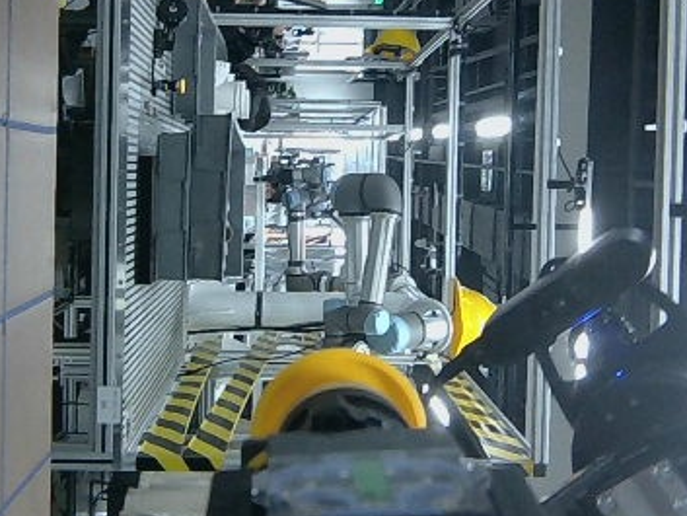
I want to know how far point (129, 306) is from the camera. I need it in inches. about 80.4 inches
What is the direct line distance between point (30, 302) and point (608, 374)? I need it in inches. about 39.1 inches
How much further from the camera does point (608, 374) appear to be than point (401, 513)? I need it in inches. about 11.0 inches
Point (30, 302): more than 70 inches from the lens or not? no
From where this photo was taken, how far away is point (380, 370)? I need it in inches. about 7.7 inches
Find the distance between point (6, 92) and the camera. I need it in inches. about 42.8 inches
